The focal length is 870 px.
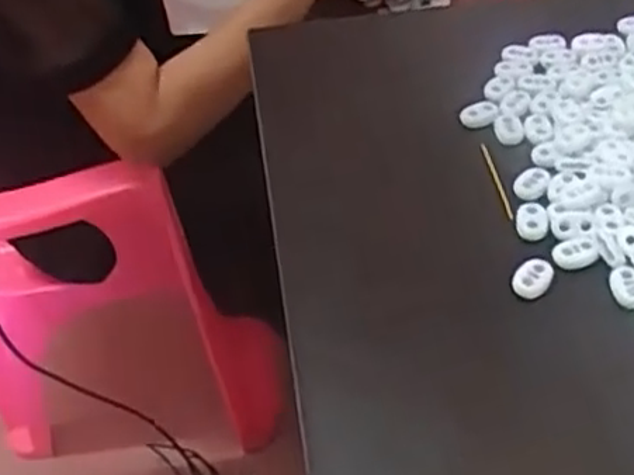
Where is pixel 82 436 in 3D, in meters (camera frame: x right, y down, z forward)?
(-0.332, 0.281, 1.247)

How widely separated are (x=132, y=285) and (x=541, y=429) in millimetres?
744

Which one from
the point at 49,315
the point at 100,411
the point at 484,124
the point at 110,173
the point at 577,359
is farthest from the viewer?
the point at 100,411

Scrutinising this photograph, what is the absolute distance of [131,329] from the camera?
1084mm

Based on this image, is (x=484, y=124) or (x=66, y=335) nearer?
(x=484, y=124)

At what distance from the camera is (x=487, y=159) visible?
18.52 inches

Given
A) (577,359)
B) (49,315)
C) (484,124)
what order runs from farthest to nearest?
(49,315) → (484,124) → (577,359)

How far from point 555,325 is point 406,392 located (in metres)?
0.074

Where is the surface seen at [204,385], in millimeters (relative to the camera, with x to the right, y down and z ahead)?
(-145, 191, 1131)

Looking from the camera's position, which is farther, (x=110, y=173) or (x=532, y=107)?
(x=110, y=173)

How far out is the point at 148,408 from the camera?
45.76 inches

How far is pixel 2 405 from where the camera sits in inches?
50.24

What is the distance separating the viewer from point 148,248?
38.38 inches

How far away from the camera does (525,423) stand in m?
0.358

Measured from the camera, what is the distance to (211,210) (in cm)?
93.5

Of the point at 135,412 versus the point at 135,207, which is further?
the point at 135,412

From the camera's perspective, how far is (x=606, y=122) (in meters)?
0.468

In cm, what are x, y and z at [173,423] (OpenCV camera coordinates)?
(-19.1, 24.9, 117.4)

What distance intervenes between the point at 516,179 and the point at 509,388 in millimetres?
124

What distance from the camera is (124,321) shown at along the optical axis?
1.076 metres

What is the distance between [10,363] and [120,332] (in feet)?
0.812

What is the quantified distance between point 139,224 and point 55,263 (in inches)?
6.48

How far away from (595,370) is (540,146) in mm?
146
